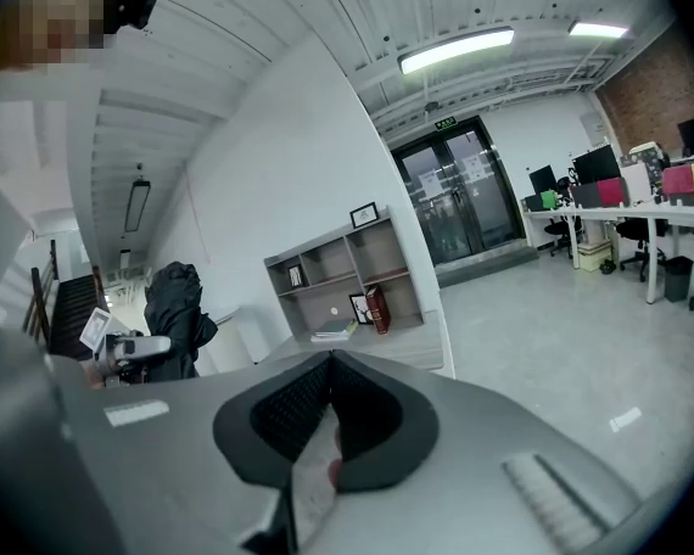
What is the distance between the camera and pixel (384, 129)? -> 102.1 inches
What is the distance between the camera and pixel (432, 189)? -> 124.3 inches
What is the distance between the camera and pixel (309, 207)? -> 43.6 inches
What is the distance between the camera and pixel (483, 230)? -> 118.5 inches
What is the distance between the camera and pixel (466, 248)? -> 126.4 inches
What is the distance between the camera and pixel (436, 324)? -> 33.8 inches
